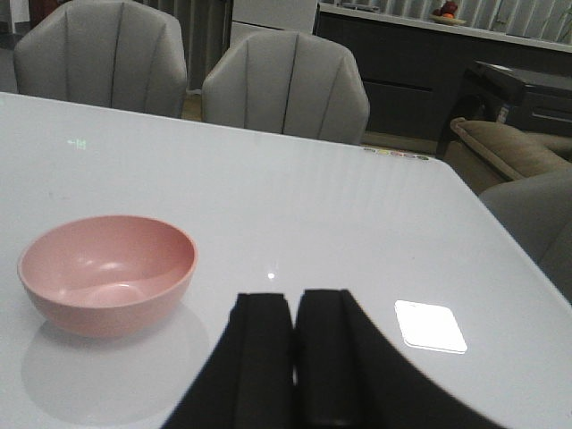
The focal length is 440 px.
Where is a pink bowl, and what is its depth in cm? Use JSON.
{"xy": [104, 276], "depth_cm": 40.5}
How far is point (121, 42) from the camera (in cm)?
134.5
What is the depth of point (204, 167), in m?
0.704
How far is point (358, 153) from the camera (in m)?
0.884
